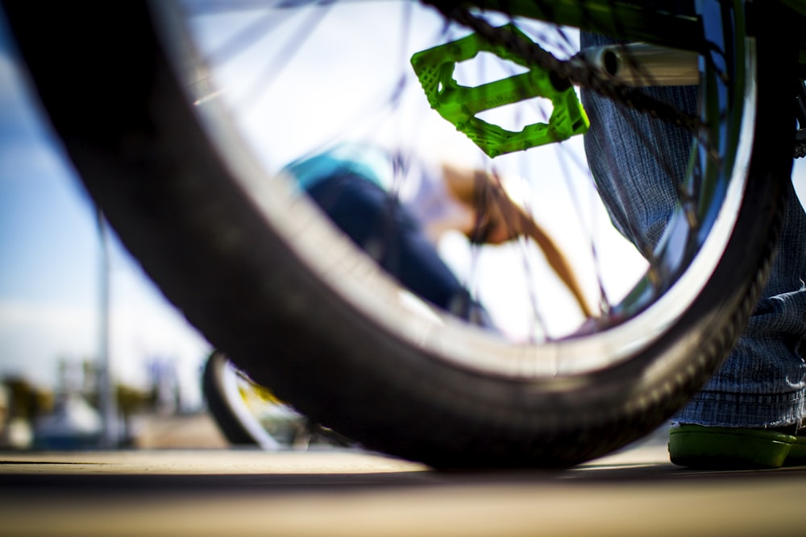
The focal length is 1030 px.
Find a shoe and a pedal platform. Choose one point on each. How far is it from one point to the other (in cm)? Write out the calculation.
Shoe: pixel (733, 447), depth: about 71.5 cm
Pedal platform: pixel (496, 97), depth: about 66.7 cm
Gap across the image: about 29.0 cm
Depth gap = 71.5 - 66.7 = 4.8 cm
Total distance = sqrt(gap across the image^2 + depth gap^2) = sqrt(29.0^2 + 4.8^2) = 29.4 cm
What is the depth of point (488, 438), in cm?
53.7
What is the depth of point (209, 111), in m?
0.49
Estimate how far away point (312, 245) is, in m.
0.51
